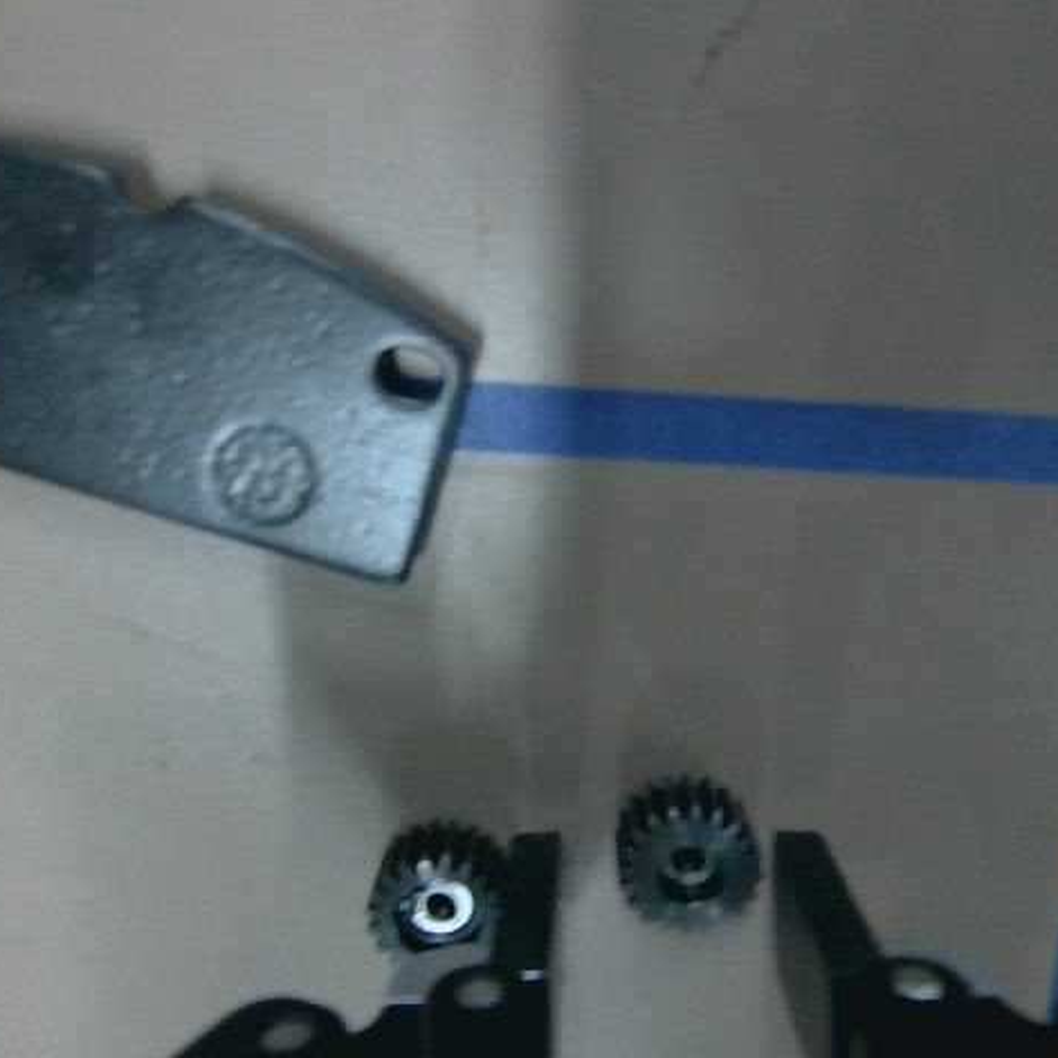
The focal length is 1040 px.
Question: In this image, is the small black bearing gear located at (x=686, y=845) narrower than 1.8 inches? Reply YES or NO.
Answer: YES.

